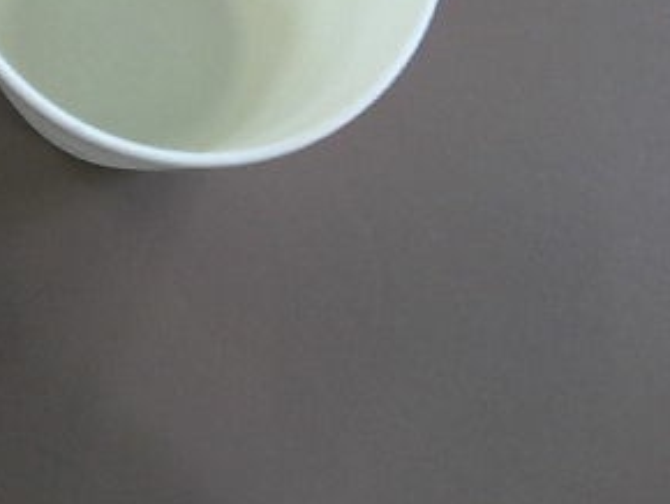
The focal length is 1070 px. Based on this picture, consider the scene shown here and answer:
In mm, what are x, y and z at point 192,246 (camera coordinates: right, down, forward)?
(-30, -1, 228)

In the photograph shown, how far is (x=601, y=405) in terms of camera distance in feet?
0.84

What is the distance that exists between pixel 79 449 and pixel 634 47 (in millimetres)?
160

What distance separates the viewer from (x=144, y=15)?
0.22 meters

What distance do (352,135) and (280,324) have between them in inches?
1.78

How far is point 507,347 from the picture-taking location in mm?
250

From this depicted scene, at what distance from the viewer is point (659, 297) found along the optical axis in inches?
10.38

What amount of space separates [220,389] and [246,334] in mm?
13

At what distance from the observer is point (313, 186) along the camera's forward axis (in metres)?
0.24

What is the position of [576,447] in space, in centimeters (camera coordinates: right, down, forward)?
(5.4, 4.4, 25.4)

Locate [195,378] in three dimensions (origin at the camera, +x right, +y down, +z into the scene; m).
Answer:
(-0.030, 0.027, 0.226)

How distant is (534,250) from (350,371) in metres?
0.05

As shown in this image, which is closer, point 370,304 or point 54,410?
point 54,410

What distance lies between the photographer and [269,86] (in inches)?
8.53

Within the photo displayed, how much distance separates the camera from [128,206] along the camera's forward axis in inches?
8.81

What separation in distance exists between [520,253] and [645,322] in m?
0.04

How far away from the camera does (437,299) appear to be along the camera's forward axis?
245 millimetres

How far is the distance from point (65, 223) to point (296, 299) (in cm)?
5.2

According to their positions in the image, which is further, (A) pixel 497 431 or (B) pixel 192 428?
(A) pixel 497 431

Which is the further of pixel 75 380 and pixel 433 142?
pixel 433 142

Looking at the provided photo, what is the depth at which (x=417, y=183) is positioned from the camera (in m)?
0.24
